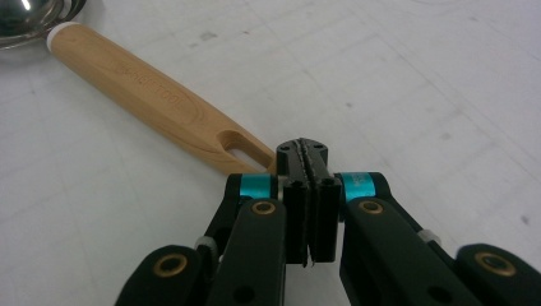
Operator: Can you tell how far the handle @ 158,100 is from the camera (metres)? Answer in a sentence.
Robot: The camera sees the handle @ 158,100 at a depth of 0.11 m.
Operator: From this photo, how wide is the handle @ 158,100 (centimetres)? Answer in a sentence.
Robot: In reality, the handle @ 158,100 is 2 cm wide.
